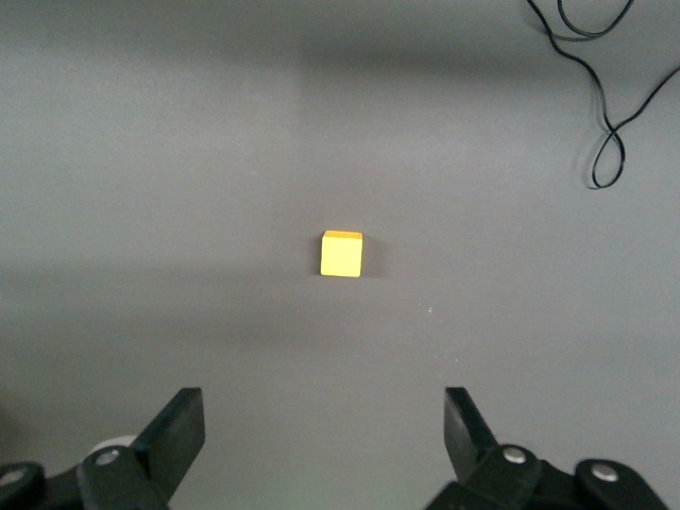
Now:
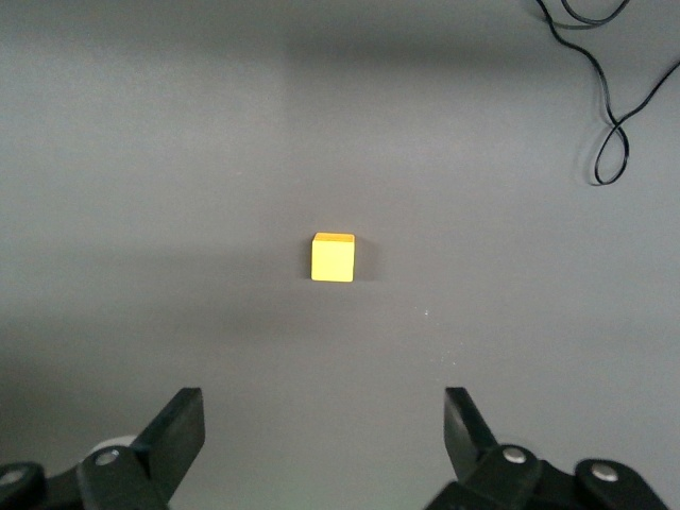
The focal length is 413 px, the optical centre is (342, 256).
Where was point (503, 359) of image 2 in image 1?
[504, 356]
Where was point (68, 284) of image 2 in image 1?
[86, 276]
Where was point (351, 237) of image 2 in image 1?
[359, 235]
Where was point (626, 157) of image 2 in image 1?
[622, 162]
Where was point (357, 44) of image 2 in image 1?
[368, 52]
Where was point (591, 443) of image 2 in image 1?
[590, 441]
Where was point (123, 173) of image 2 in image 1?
[143, 171]
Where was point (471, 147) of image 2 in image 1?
[474, 150]
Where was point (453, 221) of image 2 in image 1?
[456, 221]
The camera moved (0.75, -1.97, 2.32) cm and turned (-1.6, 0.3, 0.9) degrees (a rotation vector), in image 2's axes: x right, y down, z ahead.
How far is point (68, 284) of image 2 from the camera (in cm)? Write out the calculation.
Match in image 1: (86, 276)
Lens distortion: small
With the camera's turn undone = (86, 276) rotated by (1.6, -0.3, -0.9) degrees = (84, 269)
Parallax in x = 84 − 68 = 16 px
Pixels from centre = 84 − 342 = -258 px
Depth = (focal length × move right − pixels from centre × move ahead) ÷ parallax = (413 × 0.75 − (-258) × 2.32) ÷ 16 = (309.75 − (-598.56)) ÷ 16 = 908.31 ÷ 16 = 56.8 cm
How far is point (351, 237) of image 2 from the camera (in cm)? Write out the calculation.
Match in image 1: (359, 235)
Lens distortion: small
With the camera's turn undone = (359, 235) rotated by (1.6, -0.3, -0.9) degrees = (356, 223)
Parallax in y = 223 − 237 = -14 px
Pixels from centre = 223 − 256 = -33 px
Depth = (focal length × move down − pixels from centre × move ahead) ÷ parallax = (413 × (-1.97) − (-33) × 2.32) ÷ (-14) = (-813.61 − (-76.56)) ÷ (-14) = -737.05 ÷ (-14) = 52.6 cm
